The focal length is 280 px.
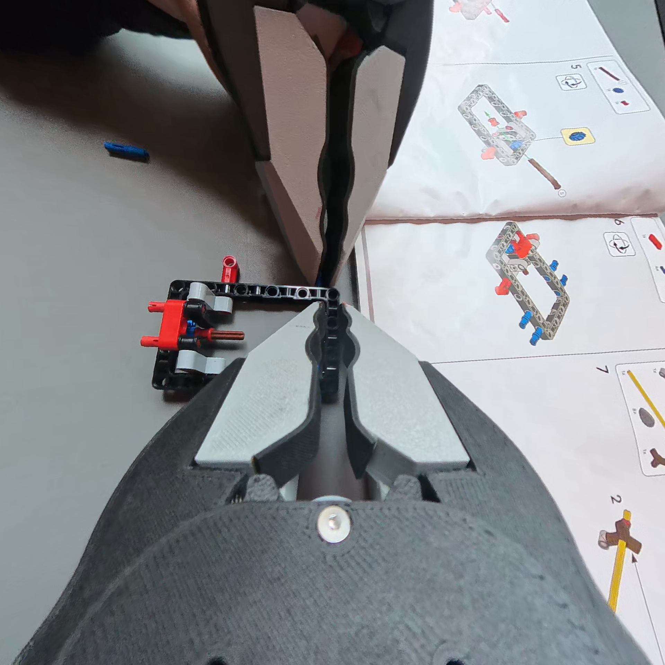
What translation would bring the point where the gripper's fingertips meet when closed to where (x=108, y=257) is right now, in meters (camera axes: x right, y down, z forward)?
(-0.125, -0.028, 0.003)

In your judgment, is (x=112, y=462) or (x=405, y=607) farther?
(x=112, y=462)

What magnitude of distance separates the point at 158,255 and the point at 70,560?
0.149m

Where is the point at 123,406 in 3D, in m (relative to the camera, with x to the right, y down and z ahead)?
(-0.104, 0.036, 0.138)

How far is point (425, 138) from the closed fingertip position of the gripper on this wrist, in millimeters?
126

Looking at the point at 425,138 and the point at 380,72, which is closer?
the point at 380,72

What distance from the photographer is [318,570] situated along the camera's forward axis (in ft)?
0.145

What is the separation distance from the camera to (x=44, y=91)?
0.178 metres

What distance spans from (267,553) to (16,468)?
0.162 meters

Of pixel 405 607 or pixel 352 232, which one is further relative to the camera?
pixel 352 232

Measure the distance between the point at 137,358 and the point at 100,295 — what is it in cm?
4.2

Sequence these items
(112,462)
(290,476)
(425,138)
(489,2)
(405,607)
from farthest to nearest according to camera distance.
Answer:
(489,2), (425,138), (112,462), (290,476), (405,607)

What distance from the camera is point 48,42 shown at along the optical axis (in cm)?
18.7

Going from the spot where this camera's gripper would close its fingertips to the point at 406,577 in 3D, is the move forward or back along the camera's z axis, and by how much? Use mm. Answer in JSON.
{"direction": "back", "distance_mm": 109}

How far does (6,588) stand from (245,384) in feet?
0.493

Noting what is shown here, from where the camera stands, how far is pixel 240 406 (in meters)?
0.078

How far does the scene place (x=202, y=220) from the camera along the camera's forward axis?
0.163 metres

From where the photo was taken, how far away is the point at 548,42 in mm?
204

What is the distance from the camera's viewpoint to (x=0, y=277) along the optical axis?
150 millimetres

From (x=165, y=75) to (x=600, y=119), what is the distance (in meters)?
0.283

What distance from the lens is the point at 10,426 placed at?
0.134 m

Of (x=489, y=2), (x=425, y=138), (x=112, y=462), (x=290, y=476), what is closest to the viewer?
(x=290, y=476)

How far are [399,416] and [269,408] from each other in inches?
1.40

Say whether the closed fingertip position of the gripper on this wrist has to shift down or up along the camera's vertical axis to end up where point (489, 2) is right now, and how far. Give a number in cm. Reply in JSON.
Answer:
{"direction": "up", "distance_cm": 23.7}

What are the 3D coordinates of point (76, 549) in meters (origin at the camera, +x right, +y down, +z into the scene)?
(-0.113, 0.096, 0.123)

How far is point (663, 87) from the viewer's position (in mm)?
203

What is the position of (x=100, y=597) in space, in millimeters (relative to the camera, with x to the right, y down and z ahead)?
(-37, 42, 44)
